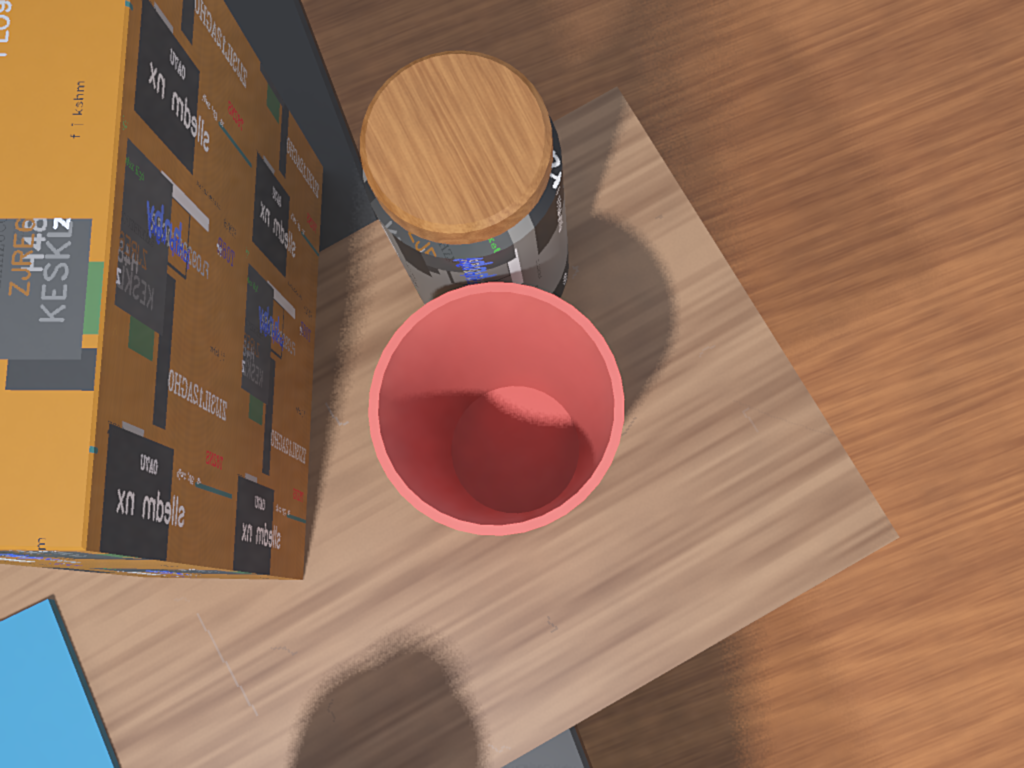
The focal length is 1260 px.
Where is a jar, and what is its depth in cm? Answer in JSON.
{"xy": [467, 175], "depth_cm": 36.3}
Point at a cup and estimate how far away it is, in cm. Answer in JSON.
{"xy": [496, 408], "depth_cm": 48.6}
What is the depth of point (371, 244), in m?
0.506
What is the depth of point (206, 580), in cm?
48.5
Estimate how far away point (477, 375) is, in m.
0.465
